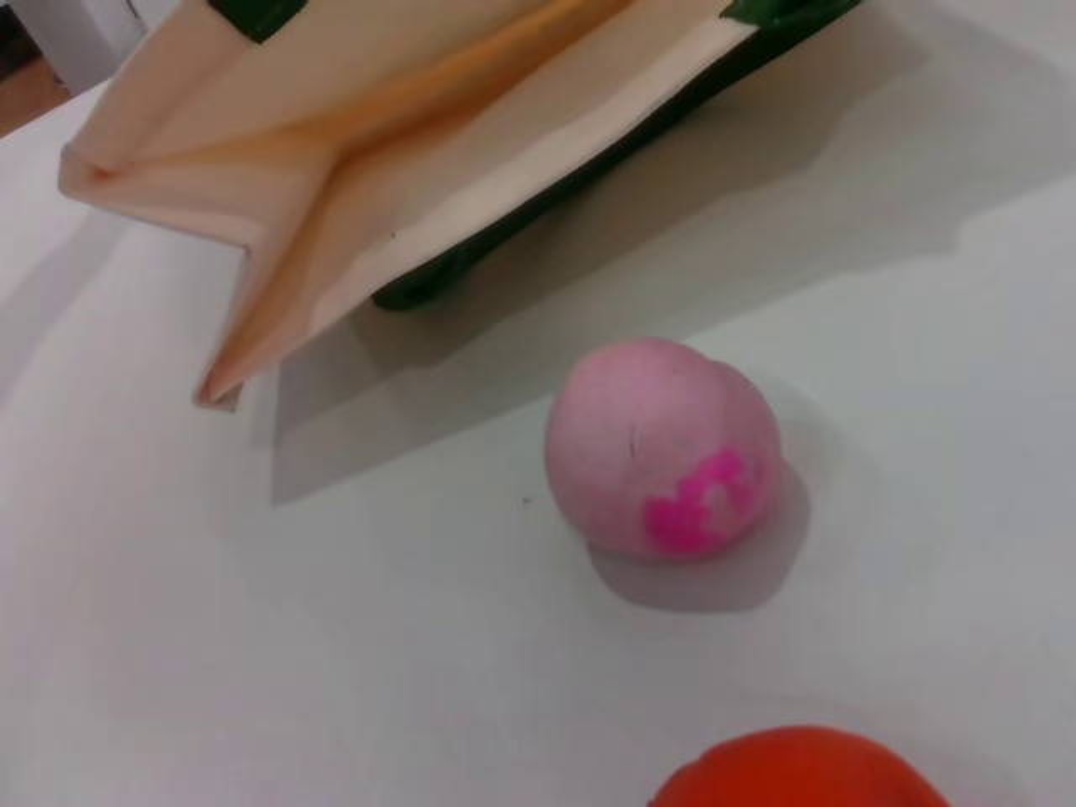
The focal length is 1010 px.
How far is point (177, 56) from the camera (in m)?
0.429
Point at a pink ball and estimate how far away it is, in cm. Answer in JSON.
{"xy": [664, 448], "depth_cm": 26.1}
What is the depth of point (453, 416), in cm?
36.9
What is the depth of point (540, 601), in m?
0.297
